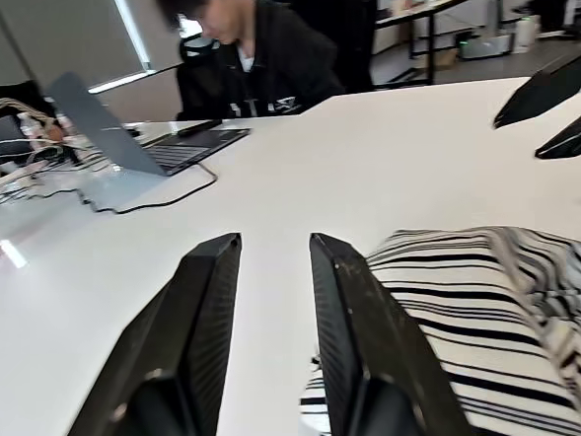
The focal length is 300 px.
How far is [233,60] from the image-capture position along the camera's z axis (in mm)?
966

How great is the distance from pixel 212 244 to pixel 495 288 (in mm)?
192

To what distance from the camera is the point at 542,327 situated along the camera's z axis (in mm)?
174

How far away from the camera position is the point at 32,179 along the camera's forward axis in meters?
0.997

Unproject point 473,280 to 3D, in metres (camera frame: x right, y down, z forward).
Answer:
(0.123, 0.042, 0.202)

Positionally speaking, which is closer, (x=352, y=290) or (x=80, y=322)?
(x=352, y=290)

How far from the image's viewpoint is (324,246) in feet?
0.280

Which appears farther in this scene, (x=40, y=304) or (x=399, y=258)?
(x=40, y=304)

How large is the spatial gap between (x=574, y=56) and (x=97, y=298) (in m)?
0.455

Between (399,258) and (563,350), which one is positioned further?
(399,258)

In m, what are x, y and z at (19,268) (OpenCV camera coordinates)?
(-0.415, 0.078, 0.445)

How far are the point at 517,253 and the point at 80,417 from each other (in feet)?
0.840

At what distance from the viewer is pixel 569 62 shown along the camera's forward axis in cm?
18.1

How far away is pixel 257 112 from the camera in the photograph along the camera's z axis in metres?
0.986

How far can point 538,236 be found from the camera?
0.736 feet

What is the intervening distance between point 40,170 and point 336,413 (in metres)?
1.393

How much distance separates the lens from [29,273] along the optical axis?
42.3 cm

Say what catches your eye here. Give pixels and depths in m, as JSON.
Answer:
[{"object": "striped cloth", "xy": [480, 302], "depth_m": 0.189}, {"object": "laptop", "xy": [134, 143], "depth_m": 0.594}]
